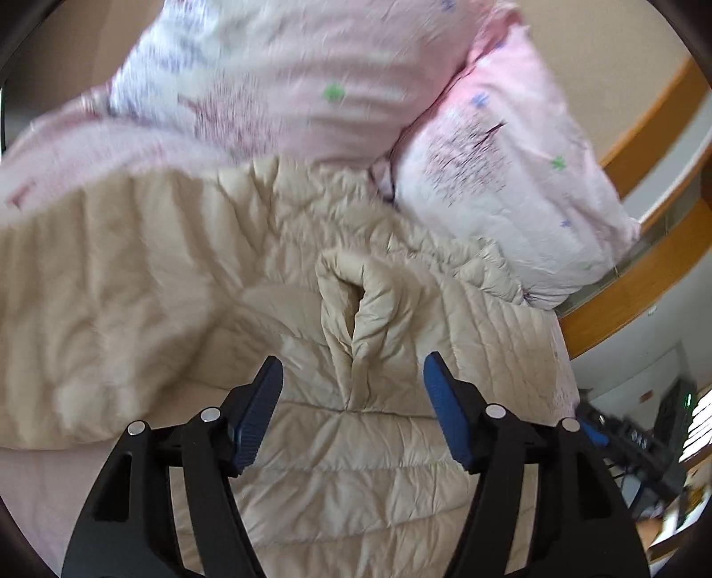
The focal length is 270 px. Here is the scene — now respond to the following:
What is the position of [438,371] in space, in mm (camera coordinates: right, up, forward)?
(33, -32, 101)

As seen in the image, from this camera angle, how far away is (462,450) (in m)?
0.069

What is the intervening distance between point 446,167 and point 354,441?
320 millimetres

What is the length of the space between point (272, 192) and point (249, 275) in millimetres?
87

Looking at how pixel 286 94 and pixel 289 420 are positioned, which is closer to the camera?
pixel 289 420

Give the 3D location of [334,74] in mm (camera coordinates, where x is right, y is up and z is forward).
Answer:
(-21, 220, 218)

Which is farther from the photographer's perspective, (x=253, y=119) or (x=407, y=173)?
(x=407, y=173)

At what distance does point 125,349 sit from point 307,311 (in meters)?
0.121

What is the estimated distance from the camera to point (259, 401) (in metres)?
0.084

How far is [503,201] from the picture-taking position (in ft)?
1.053

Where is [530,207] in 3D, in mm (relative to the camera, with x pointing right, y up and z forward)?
(248, 115, 316)

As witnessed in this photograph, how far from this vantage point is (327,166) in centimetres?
26.9

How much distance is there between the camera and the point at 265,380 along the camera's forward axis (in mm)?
93

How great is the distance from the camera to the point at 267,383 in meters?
0.093

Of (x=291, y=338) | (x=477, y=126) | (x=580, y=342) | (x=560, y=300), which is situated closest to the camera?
(x=291, y=338)

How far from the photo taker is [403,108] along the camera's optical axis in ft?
0.895

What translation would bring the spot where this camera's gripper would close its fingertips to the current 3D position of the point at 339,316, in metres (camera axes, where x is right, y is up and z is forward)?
(-0.011, 0.015, 0.062)

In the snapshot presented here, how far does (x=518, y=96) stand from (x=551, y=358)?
417mm

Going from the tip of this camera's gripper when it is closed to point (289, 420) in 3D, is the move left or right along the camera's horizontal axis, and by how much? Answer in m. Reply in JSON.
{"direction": "left", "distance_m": 0.037}

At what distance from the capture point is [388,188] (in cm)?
34.5

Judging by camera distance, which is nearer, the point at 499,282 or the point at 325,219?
the point at 325,219

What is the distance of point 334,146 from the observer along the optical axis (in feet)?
0.882

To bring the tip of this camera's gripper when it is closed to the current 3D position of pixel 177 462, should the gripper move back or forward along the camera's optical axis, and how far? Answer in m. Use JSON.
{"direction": "back", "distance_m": 0.073}

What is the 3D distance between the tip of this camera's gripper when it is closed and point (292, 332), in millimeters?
58

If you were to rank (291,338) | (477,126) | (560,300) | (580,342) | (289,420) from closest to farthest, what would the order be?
(289,420) → (291,338) → (477,126) → (560,300) → (580,342)

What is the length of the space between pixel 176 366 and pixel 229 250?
87 mm

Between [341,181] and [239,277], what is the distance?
152mm
